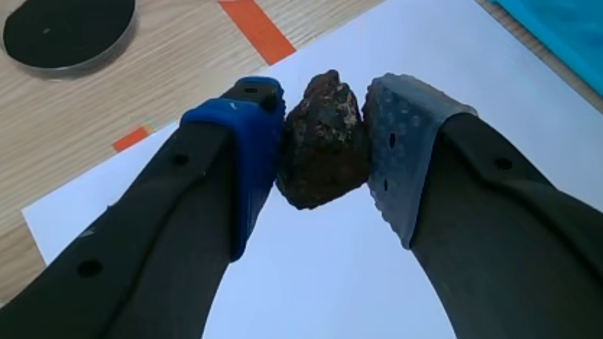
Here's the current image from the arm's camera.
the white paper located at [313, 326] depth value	268 mm
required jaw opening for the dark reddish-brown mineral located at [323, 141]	21 mm
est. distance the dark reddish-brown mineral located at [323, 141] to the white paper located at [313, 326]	167 mm
